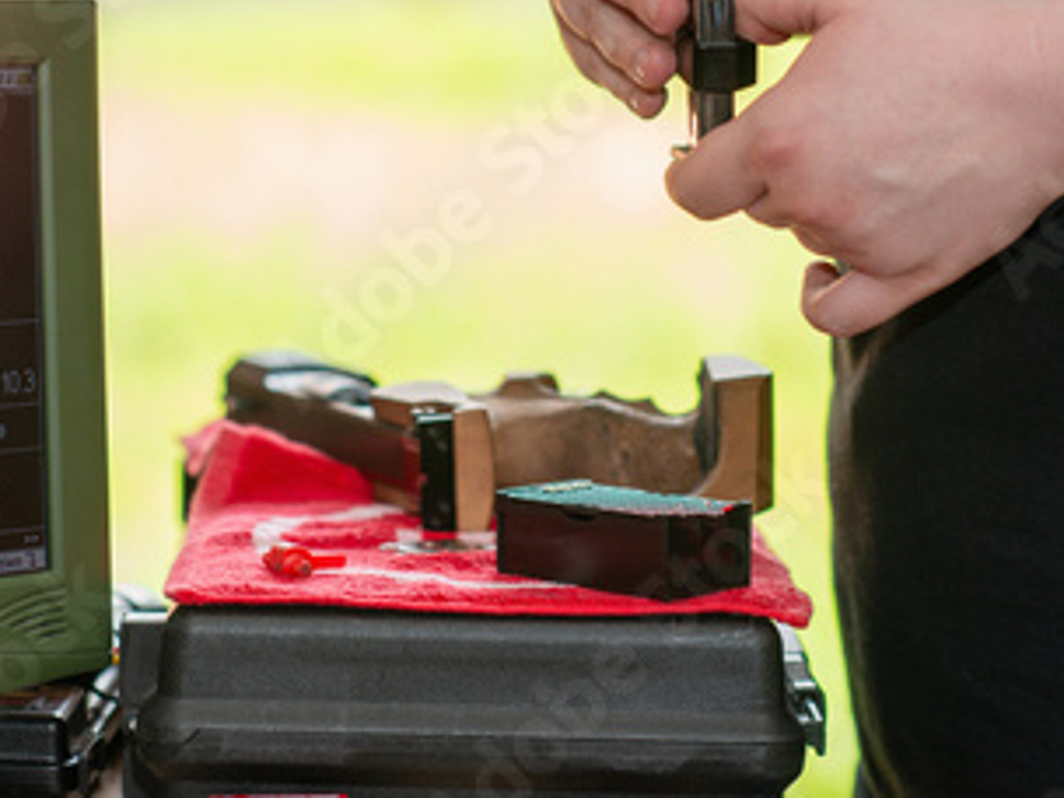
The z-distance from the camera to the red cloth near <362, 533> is 126.7 cm.
